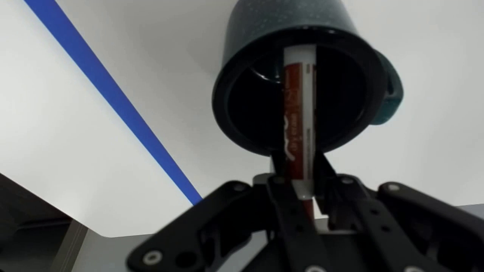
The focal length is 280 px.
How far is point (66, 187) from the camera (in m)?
0.424
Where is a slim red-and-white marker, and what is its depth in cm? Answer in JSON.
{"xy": [299, 113], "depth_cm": 15.2}
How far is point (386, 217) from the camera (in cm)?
9.4
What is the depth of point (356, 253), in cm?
8.7
